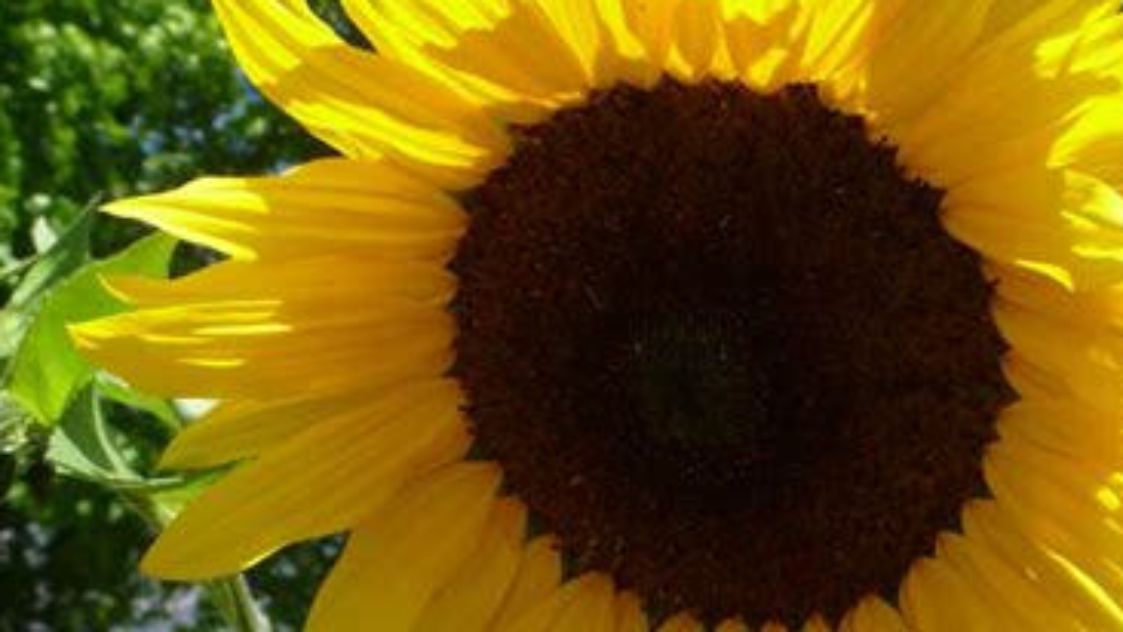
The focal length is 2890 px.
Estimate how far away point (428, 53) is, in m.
0.54
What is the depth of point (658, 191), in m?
0.57
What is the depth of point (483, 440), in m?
0.60
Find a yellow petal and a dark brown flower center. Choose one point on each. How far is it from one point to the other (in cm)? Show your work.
Yellow petal: at (308, 213), depth ≈ 55.6 cm
Dark brown flower center: at (728, 351), depth ≈ 59.1 cm
Difference in the image plane ≈ 8.5 cm
Depth difference = 59.1 - 55.6 = 3.5 cm
Distance = sqrt(difference in the image plane^2 + depth difference^2) = sqrt(8.5^2 + 3.5^2) = 9.2 cm
